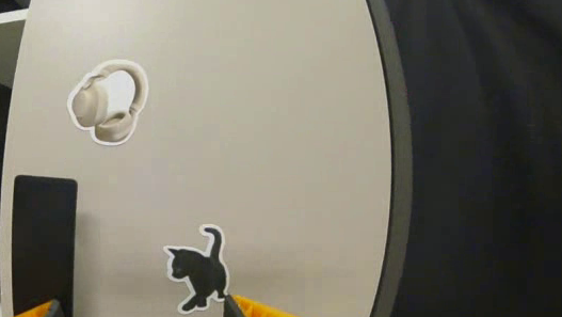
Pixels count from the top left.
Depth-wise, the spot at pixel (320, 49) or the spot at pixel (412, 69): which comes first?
The spot at pixel (320, 49)
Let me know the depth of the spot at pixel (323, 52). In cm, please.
23.2cm
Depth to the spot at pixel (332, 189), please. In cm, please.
22.0cm
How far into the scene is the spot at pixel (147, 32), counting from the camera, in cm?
20.6cm
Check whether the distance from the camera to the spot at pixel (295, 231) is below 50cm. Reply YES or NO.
YES
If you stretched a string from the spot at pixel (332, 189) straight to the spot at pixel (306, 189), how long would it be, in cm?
1.8cm
